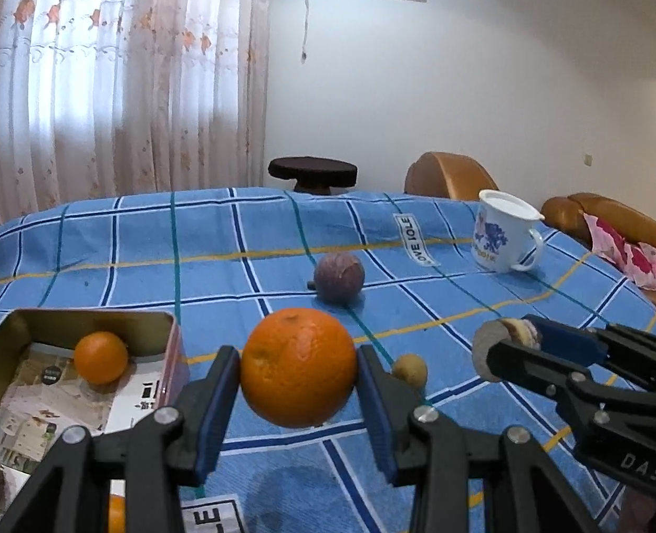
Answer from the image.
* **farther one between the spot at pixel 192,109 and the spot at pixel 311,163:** The spot at pixel 311,163
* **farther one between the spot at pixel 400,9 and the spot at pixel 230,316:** The spot at pixel 400,9
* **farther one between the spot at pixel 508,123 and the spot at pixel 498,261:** The spot at pixel 508,123
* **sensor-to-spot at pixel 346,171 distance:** 2.02 metres
